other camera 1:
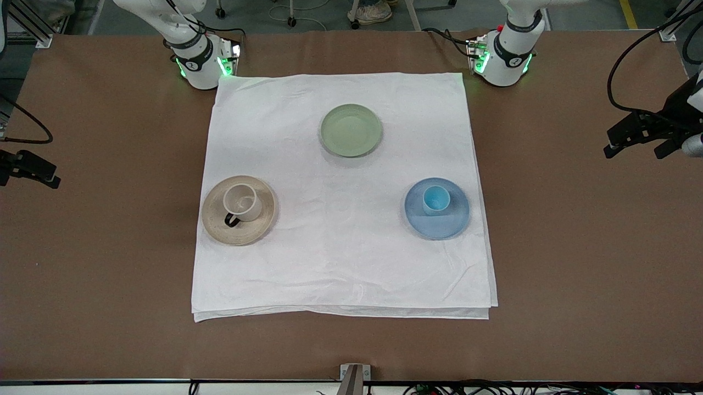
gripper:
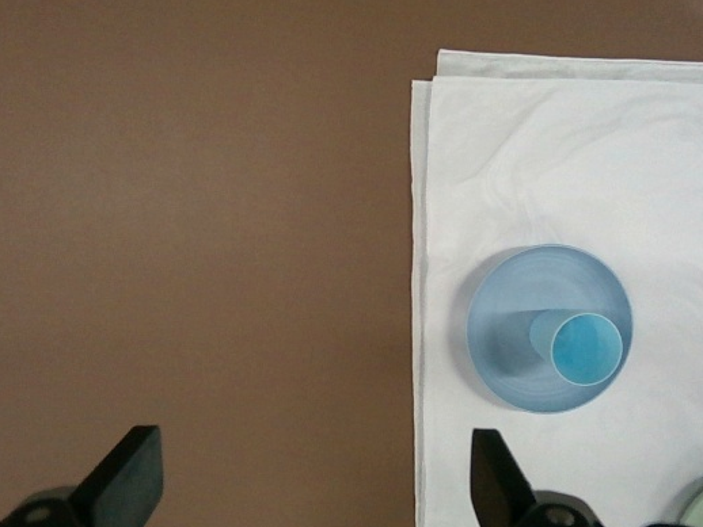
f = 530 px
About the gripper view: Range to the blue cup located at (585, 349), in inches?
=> 22.9
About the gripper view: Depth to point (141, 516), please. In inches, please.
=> 5.3
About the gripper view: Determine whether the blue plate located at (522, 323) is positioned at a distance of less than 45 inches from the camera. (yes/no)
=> yes
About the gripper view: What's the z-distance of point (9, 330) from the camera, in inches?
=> 23.8
